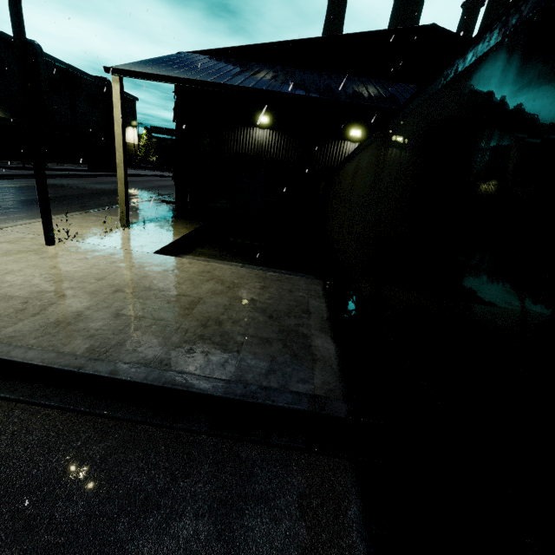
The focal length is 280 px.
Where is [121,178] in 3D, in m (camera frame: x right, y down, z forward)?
(-5.97, -3.81, 10.65)

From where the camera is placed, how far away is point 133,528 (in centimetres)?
255

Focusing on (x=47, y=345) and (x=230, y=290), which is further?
(x=230, y=290)

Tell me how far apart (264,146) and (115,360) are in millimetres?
14163

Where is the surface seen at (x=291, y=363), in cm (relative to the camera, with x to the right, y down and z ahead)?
(24, 145, 468)

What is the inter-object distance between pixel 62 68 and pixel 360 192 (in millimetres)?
68228

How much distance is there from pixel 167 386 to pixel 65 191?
2148 centimetres

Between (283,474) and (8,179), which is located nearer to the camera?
(283,474)

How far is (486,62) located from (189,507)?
4661mm

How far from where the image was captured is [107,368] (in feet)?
12.9

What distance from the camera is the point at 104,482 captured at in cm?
286

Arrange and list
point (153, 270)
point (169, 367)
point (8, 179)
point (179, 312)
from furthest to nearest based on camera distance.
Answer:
1. point (8, 179)
2. point (153, 270)
3. point (179, 312)
4. point (169, 367)

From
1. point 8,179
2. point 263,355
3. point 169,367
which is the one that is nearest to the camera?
point 169,367

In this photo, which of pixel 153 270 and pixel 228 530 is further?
pixel 153 270

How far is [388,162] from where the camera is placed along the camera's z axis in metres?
4.07

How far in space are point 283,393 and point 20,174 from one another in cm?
2878

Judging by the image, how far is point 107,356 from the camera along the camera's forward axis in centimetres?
421

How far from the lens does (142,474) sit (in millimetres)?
2984

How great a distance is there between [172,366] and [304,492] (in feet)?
8.03

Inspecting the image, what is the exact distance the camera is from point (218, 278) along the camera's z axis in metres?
7.69

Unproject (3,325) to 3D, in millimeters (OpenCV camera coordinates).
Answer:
(-4493, 788, 4543)

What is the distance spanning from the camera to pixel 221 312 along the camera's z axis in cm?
596

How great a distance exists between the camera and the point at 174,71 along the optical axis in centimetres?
995
